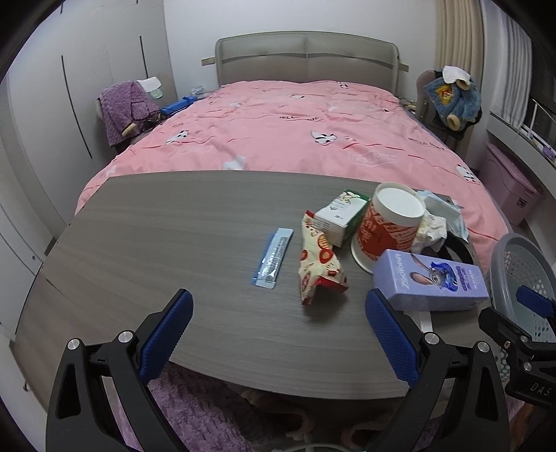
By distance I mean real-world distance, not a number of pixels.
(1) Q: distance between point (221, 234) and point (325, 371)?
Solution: 7.7 in
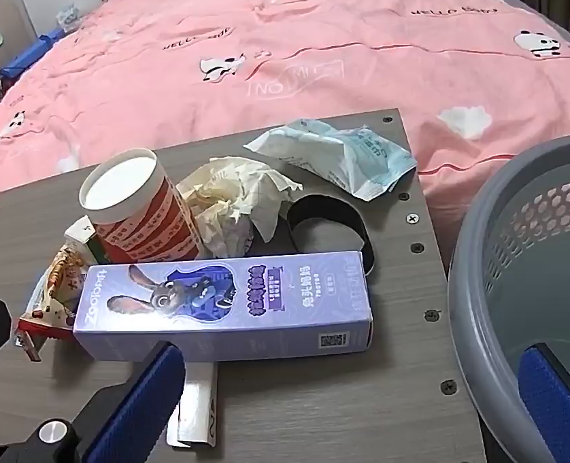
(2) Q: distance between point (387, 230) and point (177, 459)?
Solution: 7.2 in
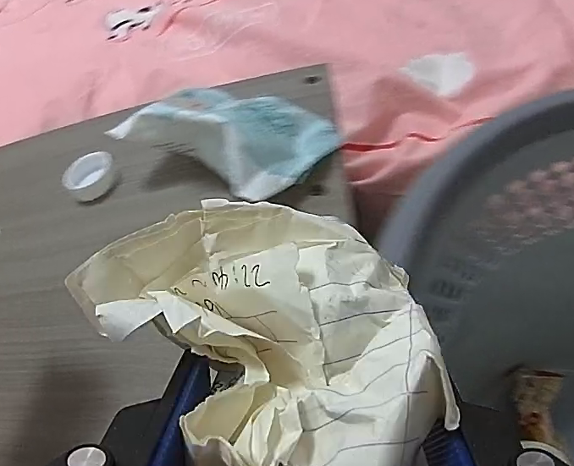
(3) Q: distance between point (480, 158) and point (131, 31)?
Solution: 20.8 in
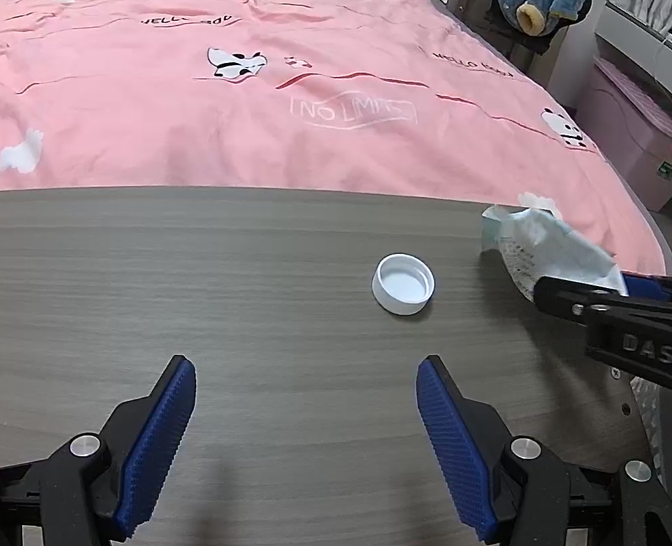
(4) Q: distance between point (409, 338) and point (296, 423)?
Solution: 2.7 in
